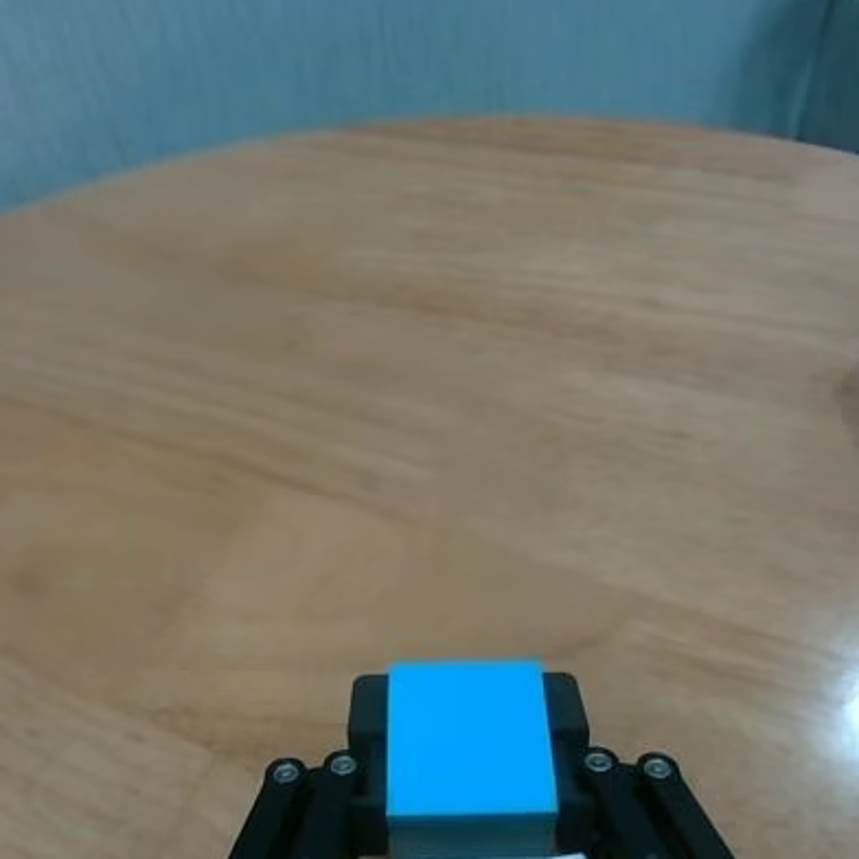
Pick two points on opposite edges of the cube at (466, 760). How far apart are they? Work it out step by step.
True size ≈ 2.9 cm
Edge pixels: (386, 764), (550, 756)
Apparent size = √((550 - 386)² + (764 - 756)²) = 164 px
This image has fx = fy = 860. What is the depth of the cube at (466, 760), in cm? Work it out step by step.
Depth = focal length · true size / apparent size = 860 · 2.9 / 164 = 15.2 cm
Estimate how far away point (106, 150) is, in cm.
41.8
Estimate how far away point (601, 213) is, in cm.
32.2
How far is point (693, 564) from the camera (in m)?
0.214
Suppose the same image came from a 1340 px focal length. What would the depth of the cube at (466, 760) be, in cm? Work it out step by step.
Depth = focal length · true size / apparent size = 1340 · 2.9 / 164 = 23.7 cm
